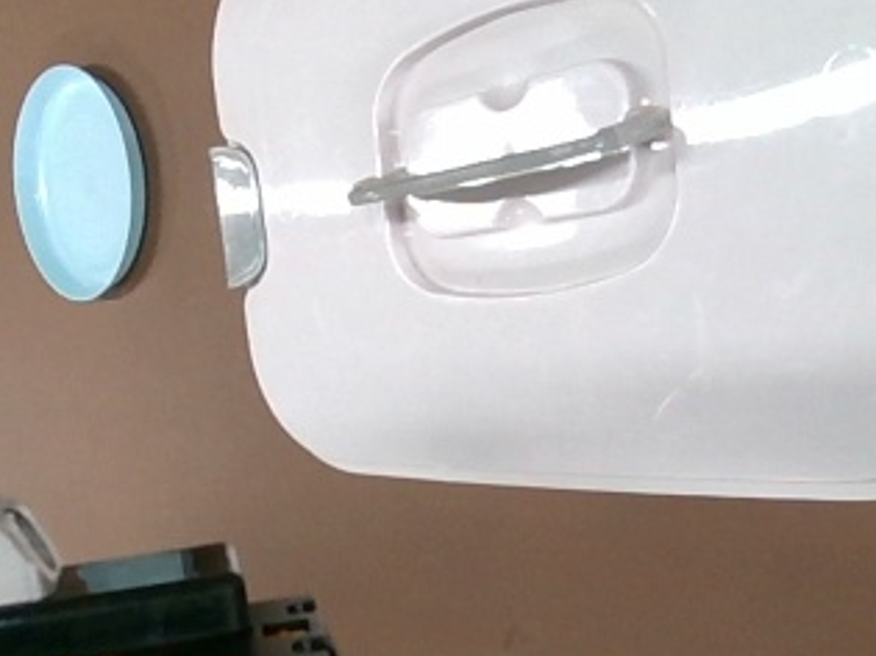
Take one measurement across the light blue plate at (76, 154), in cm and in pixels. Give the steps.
Real size ≈ 18.4 cm
Edges: (79, 68), (79, 298)
Size in the image = 298 - 68 = 230 px
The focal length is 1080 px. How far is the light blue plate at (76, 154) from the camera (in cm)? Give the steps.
Depth = focal length * real size / size in the image = 1080 * 18.4 / 230 = 86.4 cm
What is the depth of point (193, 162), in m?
0.773
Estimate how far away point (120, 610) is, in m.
0.144
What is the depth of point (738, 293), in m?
0.326
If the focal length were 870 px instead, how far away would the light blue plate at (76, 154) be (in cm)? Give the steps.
Depth = focal length * real size / size in the image = 870 * 18.4 / 230 = 69.6 cm
